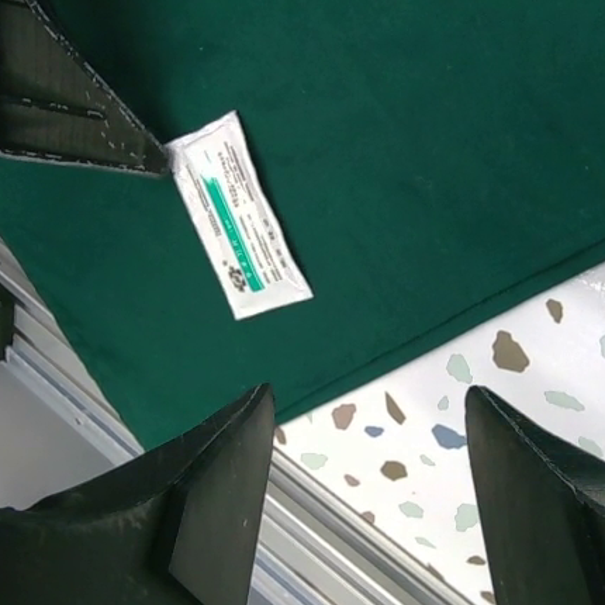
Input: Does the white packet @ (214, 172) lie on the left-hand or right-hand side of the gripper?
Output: Going by the photo, left.
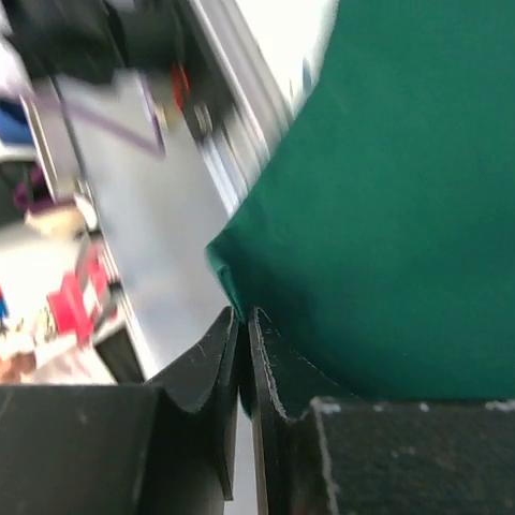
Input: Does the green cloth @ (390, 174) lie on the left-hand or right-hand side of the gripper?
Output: Going by the photo, right.
